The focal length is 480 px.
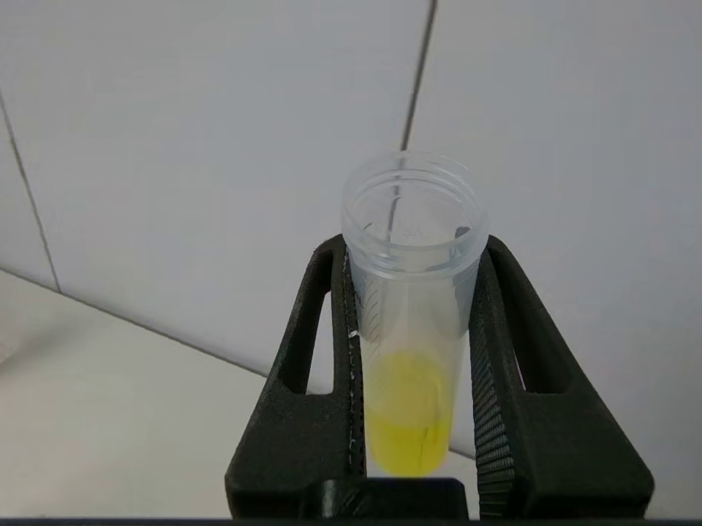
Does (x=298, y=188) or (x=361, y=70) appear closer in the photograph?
(x=361, y=70)

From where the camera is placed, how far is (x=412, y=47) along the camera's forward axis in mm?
311

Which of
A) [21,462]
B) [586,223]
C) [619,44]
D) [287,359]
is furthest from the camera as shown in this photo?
[21,462]

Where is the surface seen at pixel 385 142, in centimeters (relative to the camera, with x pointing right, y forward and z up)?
(2.5, 35.3, 8.9)

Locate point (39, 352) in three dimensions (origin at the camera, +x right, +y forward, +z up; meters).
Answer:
(-0.340, 0.528, -0.098)

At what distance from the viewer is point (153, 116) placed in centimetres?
41.6

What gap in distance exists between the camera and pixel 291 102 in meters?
0.363

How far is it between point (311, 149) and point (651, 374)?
32.8 cm

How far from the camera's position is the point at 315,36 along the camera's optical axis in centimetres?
33.1

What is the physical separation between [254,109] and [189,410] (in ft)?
1.013

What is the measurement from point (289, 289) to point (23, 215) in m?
0.335

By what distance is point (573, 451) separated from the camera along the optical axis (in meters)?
0.069

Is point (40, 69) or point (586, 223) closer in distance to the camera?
point (586, 223)

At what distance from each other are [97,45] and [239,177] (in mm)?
154

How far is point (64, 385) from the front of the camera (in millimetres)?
498

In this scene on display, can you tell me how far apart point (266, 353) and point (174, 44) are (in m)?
0.314

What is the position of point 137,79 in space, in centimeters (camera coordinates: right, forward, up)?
(-17.7, 40.2, 15.2)

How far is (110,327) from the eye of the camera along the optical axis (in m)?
0.571

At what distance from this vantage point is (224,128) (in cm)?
39.7

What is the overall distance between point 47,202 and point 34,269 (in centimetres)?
12.5

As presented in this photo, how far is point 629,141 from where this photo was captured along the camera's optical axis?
0.956ft

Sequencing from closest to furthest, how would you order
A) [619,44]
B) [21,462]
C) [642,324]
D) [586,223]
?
[619,44] < [586,223] < [642,324] < [21,462]

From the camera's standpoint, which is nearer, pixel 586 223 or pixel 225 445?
pixel 586 223
